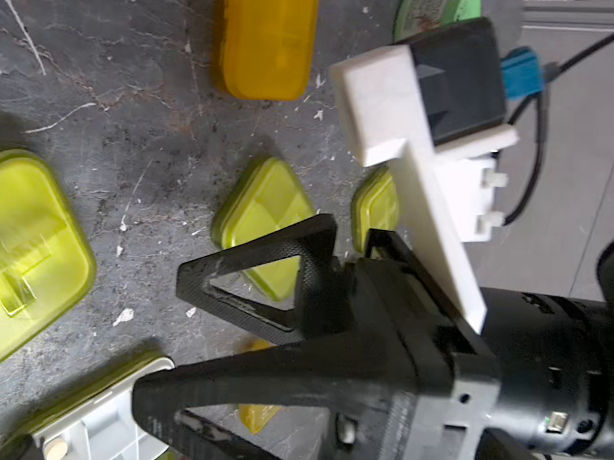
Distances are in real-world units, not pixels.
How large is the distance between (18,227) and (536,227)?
774 millimetres

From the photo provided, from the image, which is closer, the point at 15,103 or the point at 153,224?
the point at 15,103

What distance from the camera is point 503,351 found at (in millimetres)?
152

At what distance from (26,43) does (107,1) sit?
3.9cm

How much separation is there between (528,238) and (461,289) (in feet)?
2.30

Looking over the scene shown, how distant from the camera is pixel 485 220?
0.15 m

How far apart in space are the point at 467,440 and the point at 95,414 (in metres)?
0.18

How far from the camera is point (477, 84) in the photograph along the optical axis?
0.13 meters

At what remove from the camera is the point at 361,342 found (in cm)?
12.5

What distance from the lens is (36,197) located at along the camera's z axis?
6.20 inches

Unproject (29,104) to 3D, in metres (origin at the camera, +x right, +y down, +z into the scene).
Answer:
(-0.112, -0.047, 0.162)

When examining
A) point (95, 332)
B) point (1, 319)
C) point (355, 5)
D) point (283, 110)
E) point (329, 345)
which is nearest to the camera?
point (329, 345)

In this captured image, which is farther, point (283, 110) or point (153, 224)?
point (283, 110)

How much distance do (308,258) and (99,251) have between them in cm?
10.4

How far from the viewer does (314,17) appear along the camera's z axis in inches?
10.32

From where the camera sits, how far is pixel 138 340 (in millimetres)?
248

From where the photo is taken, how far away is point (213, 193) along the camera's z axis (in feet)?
0.87

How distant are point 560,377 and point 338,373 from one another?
0.273 feet

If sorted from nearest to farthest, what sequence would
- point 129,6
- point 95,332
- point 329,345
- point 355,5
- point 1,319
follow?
1. point 329,345
2. point 1,319
3. point 129,6
4. point 95,332
5. point 355,5

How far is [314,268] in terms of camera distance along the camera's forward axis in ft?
0.67

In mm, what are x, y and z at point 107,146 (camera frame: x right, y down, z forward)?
(-95, -37, 196)

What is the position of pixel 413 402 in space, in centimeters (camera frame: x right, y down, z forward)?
(2.5, 4.0, 11.4)

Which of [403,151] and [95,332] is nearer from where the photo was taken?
[403,151]
